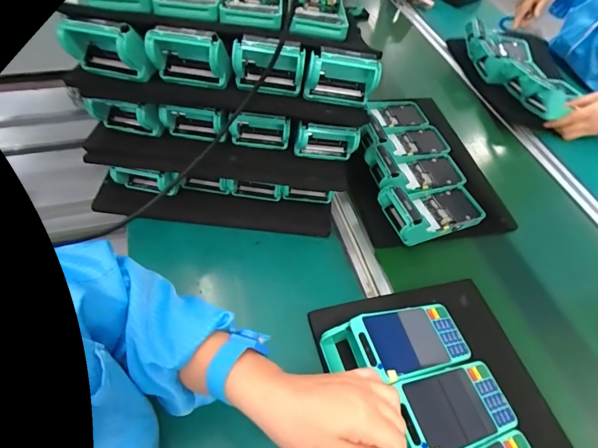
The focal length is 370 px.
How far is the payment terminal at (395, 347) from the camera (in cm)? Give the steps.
Opposite edges: (323, 355), (463, 336)
Actual size ~ 16.4 cm
Apparent size = sqrt((463 - 323)**2 + (355 - 336)**2) = 141 px
Distance from the camera = focal length * actual size / apparent size = 370 * 16.4 / 141 = 43.0 cm
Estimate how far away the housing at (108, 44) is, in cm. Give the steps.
Opposite edges: (57, 40), (146, 54)
Actual size ~ 9.7 cm
Apparent size = sqrt((146 - 57)**2 + (54 - 40)**2) = 90 px
Distance from the camera = focal length * actual size / apparent size = 370 * 9.7 / 90 = 39.9 cm
